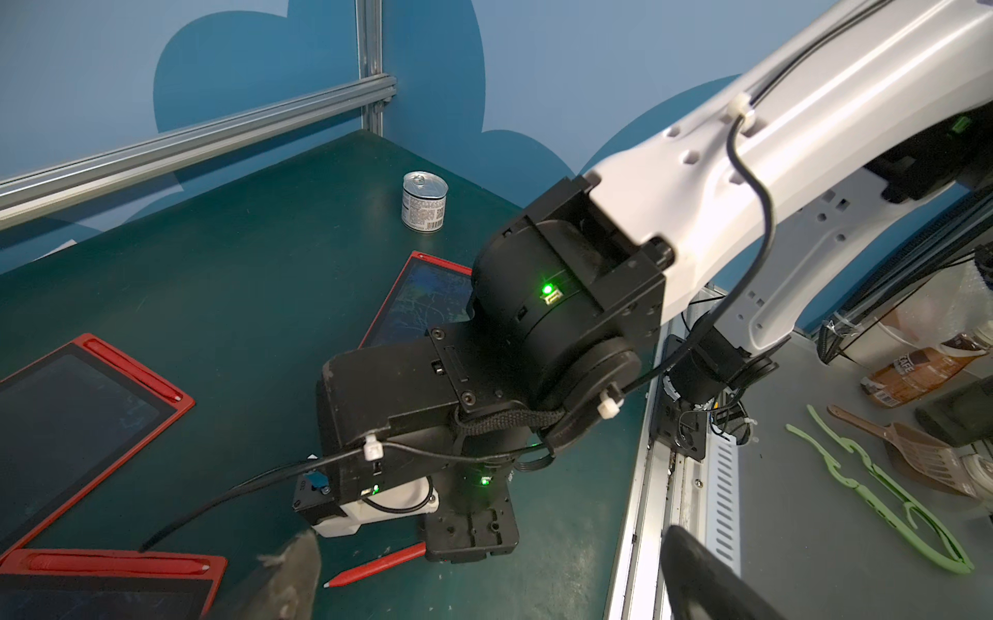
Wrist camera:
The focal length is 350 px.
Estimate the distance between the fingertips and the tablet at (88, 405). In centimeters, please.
Approximately 42.5 centimeters.
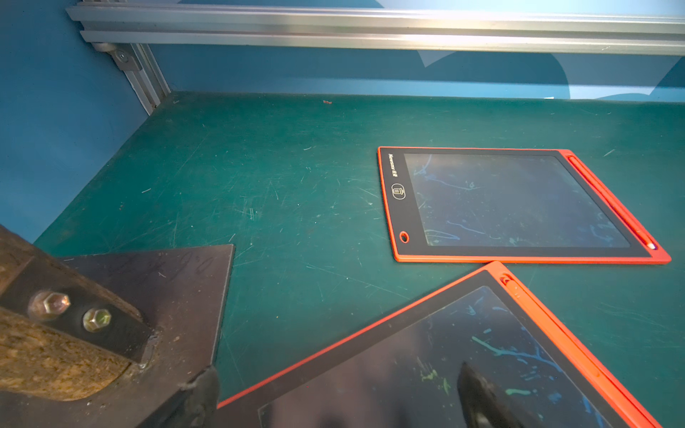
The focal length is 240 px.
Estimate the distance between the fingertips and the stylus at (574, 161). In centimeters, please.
Approximately 33.0 centimeters.
